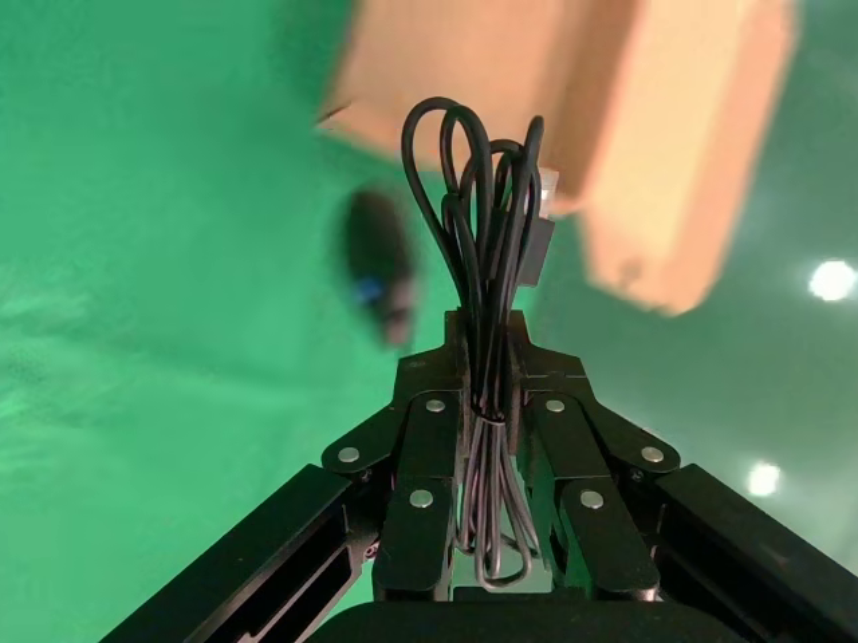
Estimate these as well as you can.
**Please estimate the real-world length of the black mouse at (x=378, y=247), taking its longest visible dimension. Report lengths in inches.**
4.1 in

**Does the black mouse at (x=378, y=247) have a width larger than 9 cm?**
no

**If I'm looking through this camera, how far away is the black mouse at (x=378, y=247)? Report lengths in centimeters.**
39.2 cm

